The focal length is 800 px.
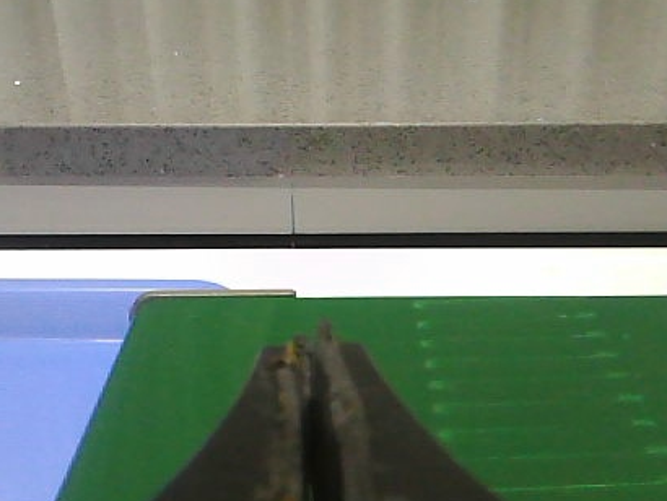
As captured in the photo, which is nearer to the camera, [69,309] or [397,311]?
[397,311]

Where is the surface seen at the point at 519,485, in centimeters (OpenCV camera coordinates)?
(6.3, 8.0, 27.9)

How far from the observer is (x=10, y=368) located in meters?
0.45

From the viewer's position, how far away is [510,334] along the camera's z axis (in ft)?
1.18

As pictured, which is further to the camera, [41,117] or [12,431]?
[41,117]

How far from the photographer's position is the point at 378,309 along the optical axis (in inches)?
14.89

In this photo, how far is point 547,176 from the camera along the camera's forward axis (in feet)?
1.83

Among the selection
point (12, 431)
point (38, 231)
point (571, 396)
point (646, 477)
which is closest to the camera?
point (646, 477)

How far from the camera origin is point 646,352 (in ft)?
1.14

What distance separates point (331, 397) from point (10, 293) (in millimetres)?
414

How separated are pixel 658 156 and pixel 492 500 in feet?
1.72

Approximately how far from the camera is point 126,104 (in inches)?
22.98

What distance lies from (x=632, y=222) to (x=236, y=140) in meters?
0.29

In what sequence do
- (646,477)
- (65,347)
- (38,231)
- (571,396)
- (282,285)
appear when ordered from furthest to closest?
1. (38,231)
2. (282,285)
3. (65,347)
4. (571,396)
5. (646,477)

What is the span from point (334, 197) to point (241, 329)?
229 millimetres

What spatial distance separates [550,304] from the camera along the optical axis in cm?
38.0

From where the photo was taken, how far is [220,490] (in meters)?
0.08

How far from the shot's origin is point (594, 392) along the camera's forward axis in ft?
1.06

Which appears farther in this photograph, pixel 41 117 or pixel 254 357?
pixel 41 117

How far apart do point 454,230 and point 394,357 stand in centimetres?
26.1

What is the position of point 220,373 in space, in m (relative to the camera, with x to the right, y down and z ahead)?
(-0.047, 0.051, 0.335)

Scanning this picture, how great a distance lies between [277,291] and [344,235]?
8.28 inches

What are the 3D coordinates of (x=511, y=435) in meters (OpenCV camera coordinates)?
(0.066, 0.068, 0.301)
